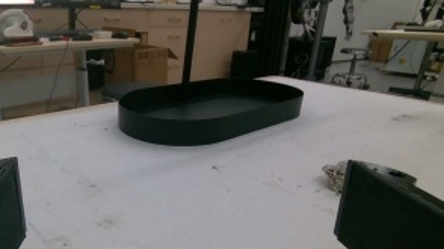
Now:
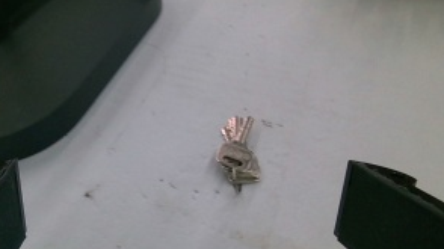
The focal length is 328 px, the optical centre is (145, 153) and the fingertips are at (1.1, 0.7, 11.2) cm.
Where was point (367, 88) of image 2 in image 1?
out of view
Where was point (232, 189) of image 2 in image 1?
[332, 192]
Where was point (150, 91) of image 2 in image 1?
[276, 142]
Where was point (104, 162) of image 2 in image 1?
[232, 159]
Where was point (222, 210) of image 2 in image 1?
[320, 198]
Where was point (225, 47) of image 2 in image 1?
[347, 138]
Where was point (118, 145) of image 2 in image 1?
[244, 155]
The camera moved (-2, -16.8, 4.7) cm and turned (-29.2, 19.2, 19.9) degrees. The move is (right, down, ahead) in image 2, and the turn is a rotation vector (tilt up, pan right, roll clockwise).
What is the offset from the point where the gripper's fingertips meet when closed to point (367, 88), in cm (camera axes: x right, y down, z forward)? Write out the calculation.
In image 1: out of view, so can't triangulate
Estimated depth ≈ 27.1 cm
Right of the camera ≈ 18.6 cm
Down from the camera ≈ -5.4 cm
Offset = (right, down, depth) - fingertips = (18.6, -5.4, 27.1) - (1.1, 0.7, 11.2) = (17.5, -6.1, 15.9) cm
Between the fingers? no
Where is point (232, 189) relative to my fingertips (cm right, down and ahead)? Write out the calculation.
In image 1: (332, 192)
Lens distortion: small
Without the rotation = (332, 192) rotated by (29.2, -19.2, -19.9) degrees = (191, -24)
Shift in y = -24 - 189 = -213 px
Pixels from centre = -24 - 153 = -177 px
Depth = (focal length × move down - pixels from centre × move ahead) / shift = (328 × (-16.8) - (-177) × 4.7) / (-213) = (-5510.4 - (-831.9)) / (-213) = -4678.5 / (-213) = 22.0 cm
Right of the camera = (x - centre x) × depth / focal length = (232 - 145) × 22.0 / 328 = 5.8 cm
Down from the camera = (y - centre y) × depth / focal length = (189 - 153) × 22.0 / 328 = 2.4 cm
Offset = (right, down, depth) - fingertips = (5.8, 2.4, 22.0) - (1.1, 0.7, 11.2) = (4.7, 1.7, 10.8) cm
Between the fingers? no
